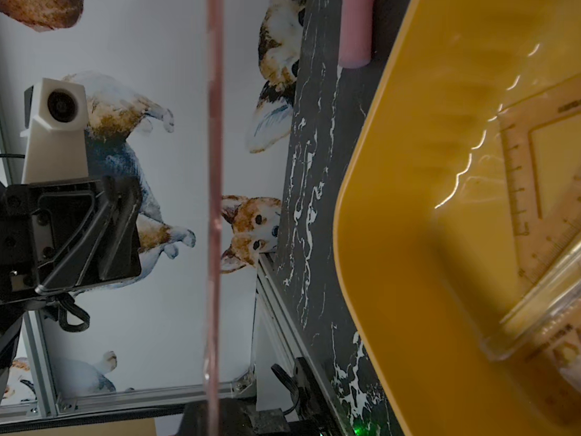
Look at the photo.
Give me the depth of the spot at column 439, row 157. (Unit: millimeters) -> 234
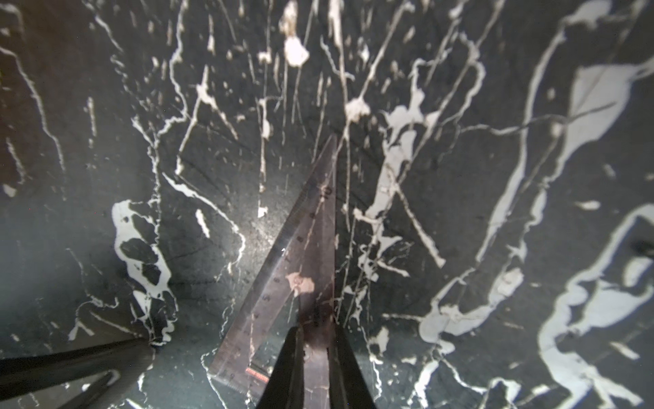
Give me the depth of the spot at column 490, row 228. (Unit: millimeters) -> 67
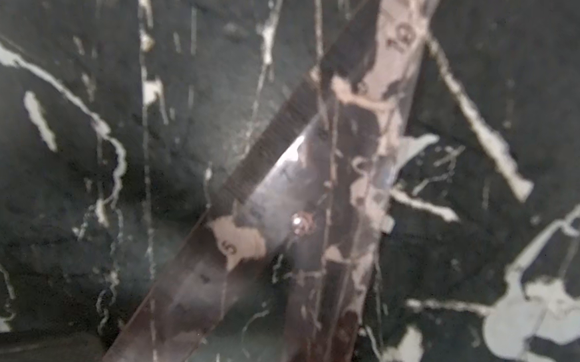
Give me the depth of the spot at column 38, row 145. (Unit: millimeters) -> 82
